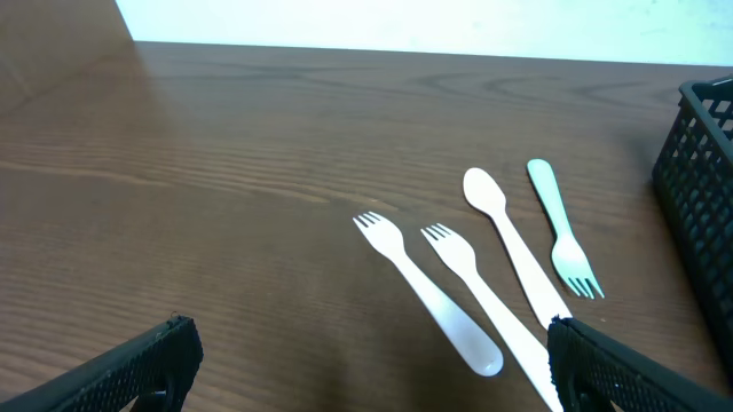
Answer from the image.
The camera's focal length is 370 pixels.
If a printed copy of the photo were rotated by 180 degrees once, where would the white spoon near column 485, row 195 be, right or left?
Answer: left
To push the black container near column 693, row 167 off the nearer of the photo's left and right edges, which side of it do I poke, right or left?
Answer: left
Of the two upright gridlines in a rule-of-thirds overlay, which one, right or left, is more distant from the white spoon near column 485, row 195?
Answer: left
